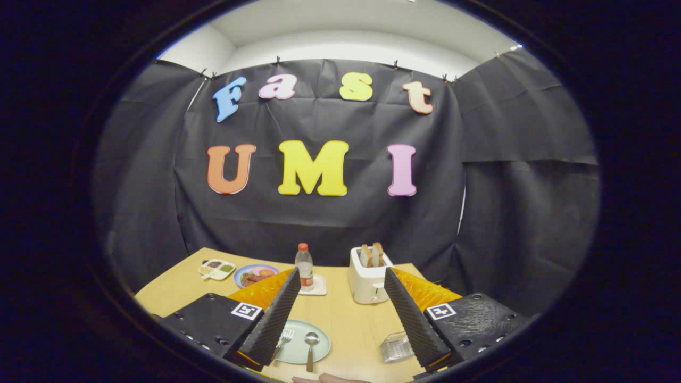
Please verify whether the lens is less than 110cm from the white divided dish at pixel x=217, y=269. yes
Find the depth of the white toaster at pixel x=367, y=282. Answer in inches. 17.4
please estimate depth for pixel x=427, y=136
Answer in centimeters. 82.5
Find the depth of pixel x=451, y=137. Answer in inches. 32.1
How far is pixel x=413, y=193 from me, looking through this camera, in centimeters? 86.0
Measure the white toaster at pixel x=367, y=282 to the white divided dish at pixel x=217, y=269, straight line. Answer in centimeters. 63.6
